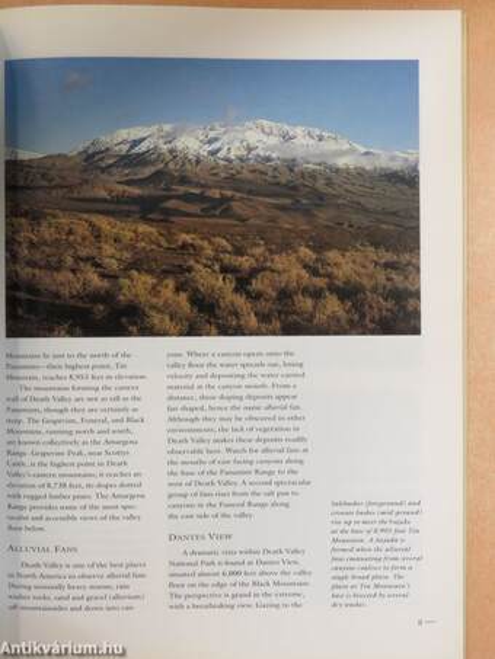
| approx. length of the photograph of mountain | 7.2 inches. |
